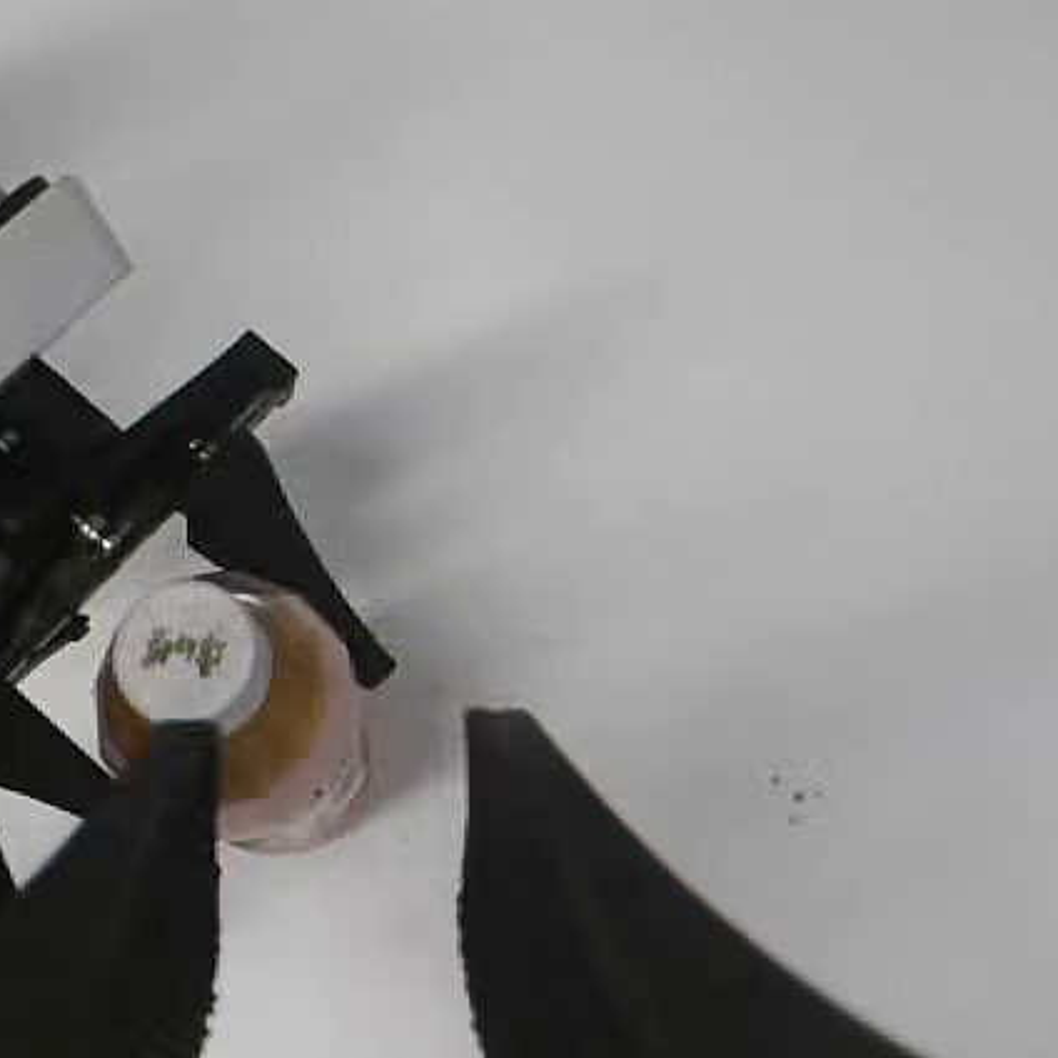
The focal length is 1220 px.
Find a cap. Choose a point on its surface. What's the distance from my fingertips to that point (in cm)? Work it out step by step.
Where the fingertips would meet: pixel (343, 809), depth ~ 12.1 cm
Cap: pixel (190, 650), depth ~ 24.1 cm
Forward = object depth - fingertip depth = 24.1 - 12.1 = 12.0 cm
Right of the fingertips ~ -3.1 cm
Down from the fingertips ~ -0.6 cm
Straight-line distance = sqrt(forward**2 + right**2 + down**2) = sqrt(12.0**2 + (-3.1)**2 + (-0.6)**2) = 12.4 cm
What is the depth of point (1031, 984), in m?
0.410
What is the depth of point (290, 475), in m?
0.482
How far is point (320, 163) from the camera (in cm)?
52.2
